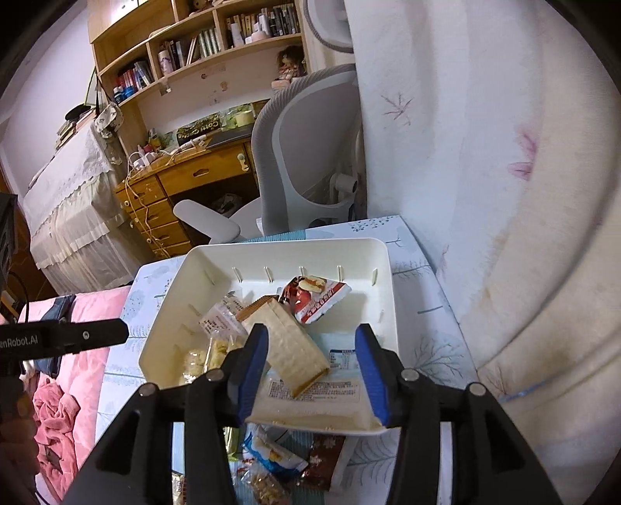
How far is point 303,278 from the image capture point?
0.318 metres

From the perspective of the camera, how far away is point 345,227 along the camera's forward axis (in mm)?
482

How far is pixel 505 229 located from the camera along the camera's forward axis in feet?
0.547

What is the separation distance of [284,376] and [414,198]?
1.248ft

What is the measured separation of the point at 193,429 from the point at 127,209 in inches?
58.42

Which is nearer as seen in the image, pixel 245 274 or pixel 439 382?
pixel 439 382

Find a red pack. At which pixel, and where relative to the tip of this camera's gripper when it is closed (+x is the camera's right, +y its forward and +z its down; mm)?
(316,297), offset (5, 170, 2)

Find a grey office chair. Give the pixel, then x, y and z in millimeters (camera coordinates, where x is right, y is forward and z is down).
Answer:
(310, 155), at (-3, 468, -238)

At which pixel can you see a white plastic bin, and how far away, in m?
(167, 310), 0.304 m

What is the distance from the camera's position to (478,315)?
23.9 centimetres

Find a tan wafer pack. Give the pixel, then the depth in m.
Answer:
(291, 349), 0.271 m

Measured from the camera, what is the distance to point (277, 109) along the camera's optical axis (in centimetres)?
29.4

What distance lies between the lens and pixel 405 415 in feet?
0.206

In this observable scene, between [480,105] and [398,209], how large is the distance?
32.9cm

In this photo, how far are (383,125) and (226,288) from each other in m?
0.400

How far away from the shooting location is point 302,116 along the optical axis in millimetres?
346

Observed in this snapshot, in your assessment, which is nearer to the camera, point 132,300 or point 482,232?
point 482,232

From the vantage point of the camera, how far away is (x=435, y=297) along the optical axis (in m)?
0.342

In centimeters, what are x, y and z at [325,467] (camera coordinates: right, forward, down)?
(1.5, 19.6, 22.4)

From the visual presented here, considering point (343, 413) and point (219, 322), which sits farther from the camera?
point (219, 322)

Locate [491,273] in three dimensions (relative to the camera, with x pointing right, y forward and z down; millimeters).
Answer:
(192, 202, 6)
